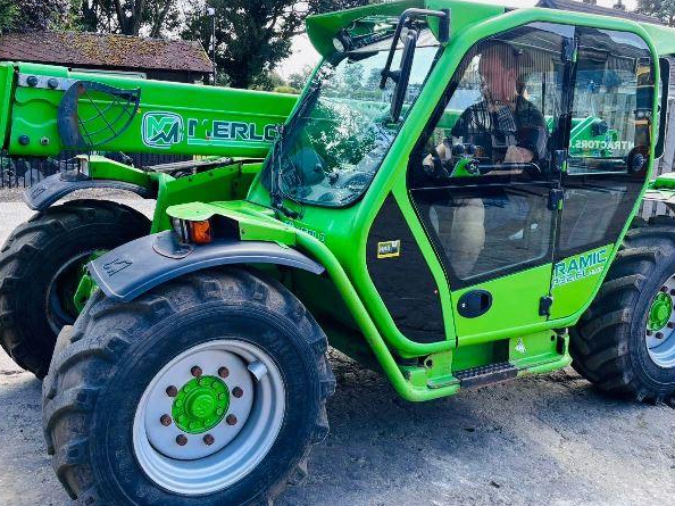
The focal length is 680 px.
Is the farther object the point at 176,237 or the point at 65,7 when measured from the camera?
the point at 65,7

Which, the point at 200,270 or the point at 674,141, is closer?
the point at 200,270

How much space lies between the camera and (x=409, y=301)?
134 inches

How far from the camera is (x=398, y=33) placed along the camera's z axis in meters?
3.01

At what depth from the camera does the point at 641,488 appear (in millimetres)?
3442

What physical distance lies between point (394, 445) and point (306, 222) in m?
1.33

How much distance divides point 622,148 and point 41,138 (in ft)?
10.7

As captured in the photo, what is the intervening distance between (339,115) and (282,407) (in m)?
1.62

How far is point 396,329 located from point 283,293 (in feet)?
2.21

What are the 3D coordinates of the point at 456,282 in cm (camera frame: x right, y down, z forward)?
(60, 15, 351)

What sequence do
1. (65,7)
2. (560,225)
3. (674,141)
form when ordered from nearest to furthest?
(560,225), (674,141), (65,7)

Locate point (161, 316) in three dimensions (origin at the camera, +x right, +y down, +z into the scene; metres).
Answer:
(-0.68, 0.25, 2.64)

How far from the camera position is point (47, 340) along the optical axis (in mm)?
4194

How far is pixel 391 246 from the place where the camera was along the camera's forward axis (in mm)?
3276

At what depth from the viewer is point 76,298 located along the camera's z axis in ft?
13.3

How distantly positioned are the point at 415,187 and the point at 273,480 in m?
1.49

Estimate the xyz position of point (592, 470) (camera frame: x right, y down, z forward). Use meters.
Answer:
(1.31, 1.12, 3.59)

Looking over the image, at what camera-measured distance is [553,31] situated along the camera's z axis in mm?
3579

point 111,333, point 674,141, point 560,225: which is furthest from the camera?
point 674,141

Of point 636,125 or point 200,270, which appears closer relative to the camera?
point 200,270

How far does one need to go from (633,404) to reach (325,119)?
2.67 m

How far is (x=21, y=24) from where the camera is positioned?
17.8 m

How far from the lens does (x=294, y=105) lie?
412 centimetres
